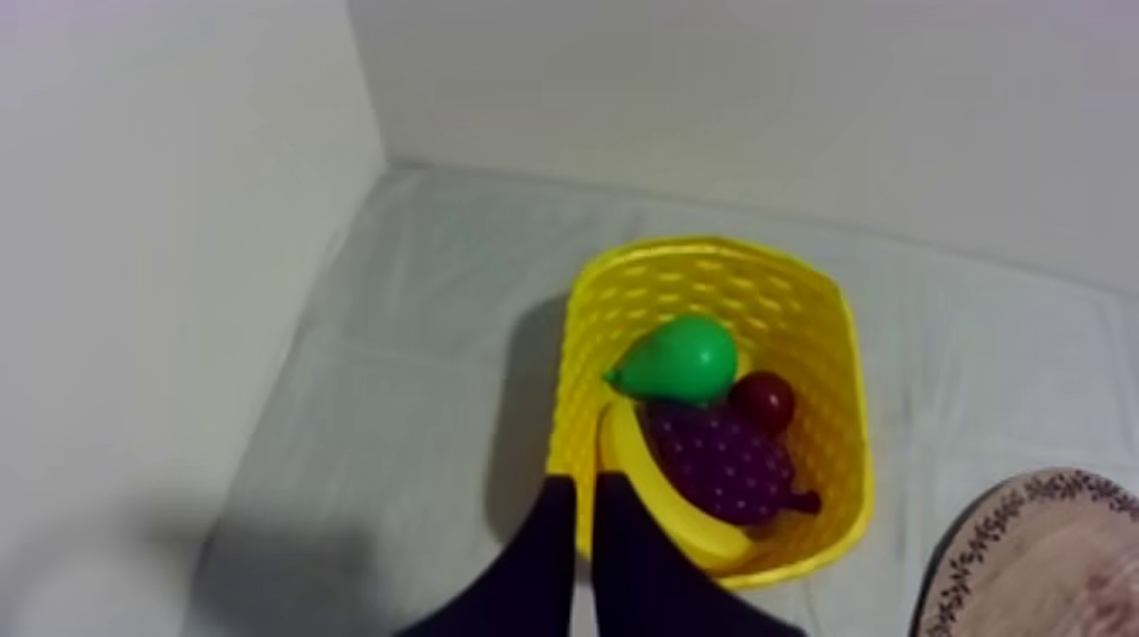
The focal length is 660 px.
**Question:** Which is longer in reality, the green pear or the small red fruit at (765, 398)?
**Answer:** The green pear.

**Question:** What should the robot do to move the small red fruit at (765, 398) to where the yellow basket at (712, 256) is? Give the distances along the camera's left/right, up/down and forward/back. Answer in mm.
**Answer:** 36 millimetres to the left; 102 millimetres up; 13 millimetres forward.

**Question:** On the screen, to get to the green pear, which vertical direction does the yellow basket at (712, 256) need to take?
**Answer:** Down.

